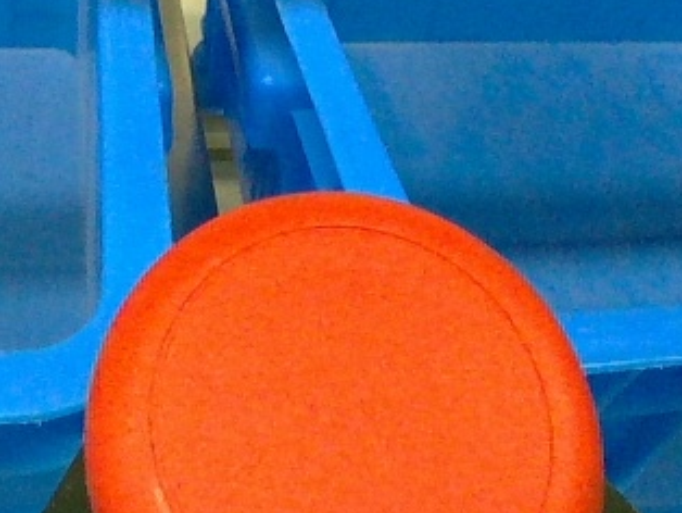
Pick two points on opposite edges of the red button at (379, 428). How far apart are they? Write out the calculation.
Real span ≈ 3.7 cm
Endpoints: (85, 428), (598, 428)
Span in the image = 598 - 85 = 513 px
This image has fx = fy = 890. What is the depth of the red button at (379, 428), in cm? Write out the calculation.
Distance from the camera = focal length × real span / span in the image = 890 × 3.7 / 513 = 6.4 cm
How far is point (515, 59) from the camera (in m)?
0.525
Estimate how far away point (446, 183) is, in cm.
45.4
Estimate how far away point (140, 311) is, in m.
0.066
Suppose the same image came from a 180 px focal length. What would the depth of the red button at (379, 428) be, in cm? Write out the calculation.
Distance from the camera = focal length × real span / span in the image = 180 × 3.7 / 513 = 1.3 cm
